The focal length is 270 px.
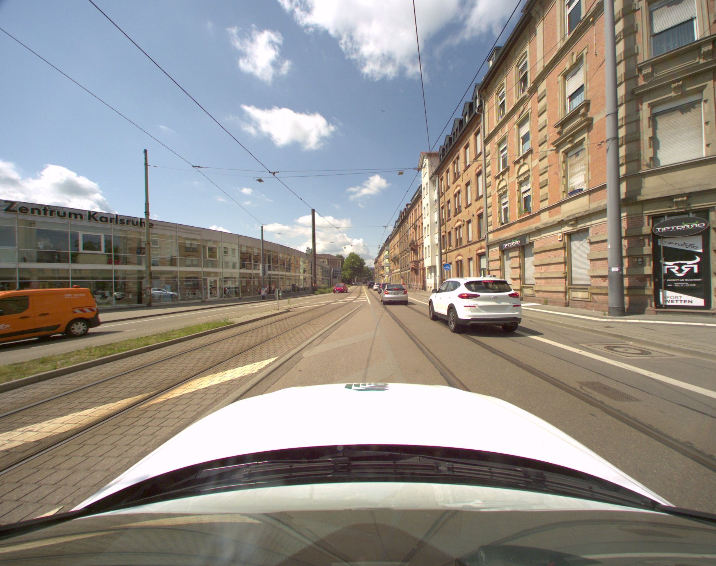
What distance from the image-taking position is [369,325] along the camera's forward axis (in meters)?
9.83

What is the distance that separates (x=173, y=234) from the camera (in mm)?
23735

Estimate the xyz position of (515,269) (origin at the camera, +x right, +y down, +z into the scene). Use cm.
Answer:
(949, -76, 1671)

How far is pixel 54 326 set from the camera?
9068 mm

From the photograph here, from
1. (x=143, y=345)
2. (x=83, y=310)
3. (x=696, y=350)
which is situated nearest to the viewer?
(x=696, y=350)

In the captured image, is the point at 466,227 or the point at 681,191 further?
the point at 466,227

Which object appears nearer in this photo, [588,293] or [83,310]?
[83,310]

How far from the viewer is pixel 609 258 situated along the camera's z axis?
9.21m

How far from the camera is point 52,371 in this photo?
5.03m

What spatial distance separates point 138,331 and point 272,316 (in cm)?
513

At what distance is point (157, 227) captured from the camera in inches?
894

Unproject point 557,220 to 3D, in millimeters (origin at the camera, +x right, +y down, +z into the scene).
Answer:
(9109, -2821, 12559)

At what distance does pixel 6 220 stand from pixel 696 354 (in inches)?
1266

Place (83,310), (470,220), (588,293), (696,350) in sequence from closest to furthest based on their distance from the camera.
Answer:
(696,350) < (83,310) < (588,293) < (470,220)

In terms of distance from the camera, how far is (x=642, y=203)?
9.22m

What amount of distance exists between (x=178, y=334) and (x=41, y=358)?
281 centimetres

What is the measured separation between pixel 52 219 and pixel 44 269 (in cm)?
337

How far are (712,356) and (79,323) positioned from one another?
1753 centimetres

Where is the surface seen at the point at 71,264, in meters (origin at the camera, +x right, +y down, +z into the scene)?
(-20.33, -1.20, 18.68)

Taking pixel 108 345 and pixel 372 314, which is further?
pixel 372 314

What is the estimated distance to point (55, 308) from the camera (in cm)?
920

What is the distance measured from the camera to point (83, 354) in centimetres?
605

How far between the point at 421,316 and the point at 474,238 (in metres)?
13.8
